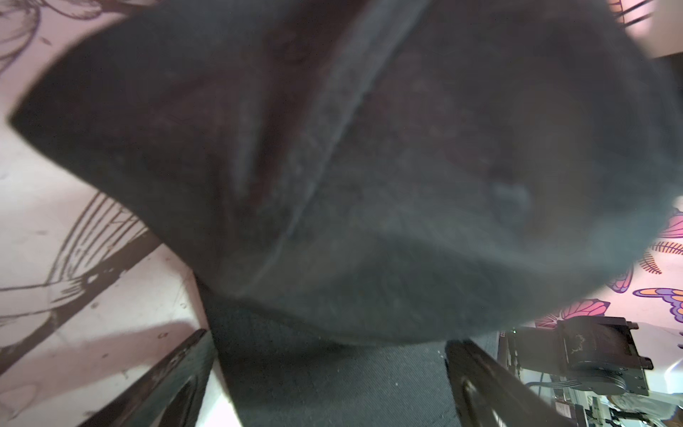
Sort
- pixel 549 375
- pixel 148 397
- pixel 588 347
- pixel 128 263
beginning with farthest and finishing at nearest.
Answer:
pixel 549 375 > pixel 588 347 > pixel 128 263 > pixel 148 397

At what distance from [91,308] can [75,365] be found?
0.01 meters

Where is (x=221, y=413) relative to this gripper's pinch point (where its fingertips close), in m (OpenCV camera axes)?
(-0.044, 0.027, 0.002)

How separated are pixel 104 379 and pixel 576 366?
0.51 metres

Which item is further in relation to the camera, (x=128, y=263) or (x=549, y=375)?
(x=549, y=375)

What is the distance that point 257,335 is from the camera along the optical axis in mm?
106

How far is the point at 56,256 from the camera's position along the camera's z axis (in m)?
0.07

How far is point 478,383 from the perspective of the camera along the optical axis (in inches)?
3.16

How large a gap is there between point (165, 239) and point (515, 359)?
526mm

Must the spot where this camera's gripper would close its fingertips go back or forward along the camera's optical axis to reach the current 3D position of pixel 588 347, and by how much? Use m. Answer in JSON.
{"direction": "forward", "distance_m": 0.237}

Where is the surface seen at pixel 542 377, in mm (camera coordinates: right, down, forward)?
(345, 256, 388)

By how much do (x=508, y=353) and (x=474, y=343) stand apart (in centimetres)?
42.8

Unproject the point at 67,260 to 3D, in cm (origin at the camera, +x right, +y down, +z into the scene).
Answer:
(-8.3, 1.5, 7.5)

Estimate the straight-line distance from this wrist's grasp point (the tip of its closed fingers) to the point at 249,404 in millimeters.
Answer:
46

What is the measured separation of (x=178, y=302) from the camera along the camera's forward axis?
9.4 centimetres

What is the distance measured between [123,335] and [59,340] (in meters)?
0.01

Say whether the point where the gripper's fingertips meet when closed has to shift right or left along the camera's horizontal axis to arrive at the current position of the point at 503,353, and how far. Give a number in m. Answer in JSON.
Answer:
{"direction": "right", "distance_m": 0.281}

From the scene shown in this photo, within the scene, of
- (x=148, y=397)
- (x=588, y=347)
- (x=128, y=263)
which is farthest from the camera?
(x=588, y=347)

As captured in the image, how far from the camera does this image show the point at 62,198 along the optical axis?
0.252 feet

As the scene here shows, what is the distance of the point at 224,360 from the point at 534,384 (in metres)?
0.55

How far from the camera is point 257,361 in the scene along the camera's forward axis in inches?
4.20

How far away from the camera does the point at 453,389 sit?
0.312 feet

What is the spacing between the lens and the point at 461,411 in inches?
3.53

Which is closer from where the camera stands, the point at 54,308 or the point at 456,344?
the point at 54,308

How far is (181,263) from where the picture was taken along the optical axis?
9.7 cm

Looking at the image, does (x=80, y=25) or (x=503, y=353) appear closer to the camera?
(x=80, y=25)

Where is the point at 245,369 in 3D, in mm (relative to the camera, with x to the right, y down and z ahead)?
(-37, 65, 104)
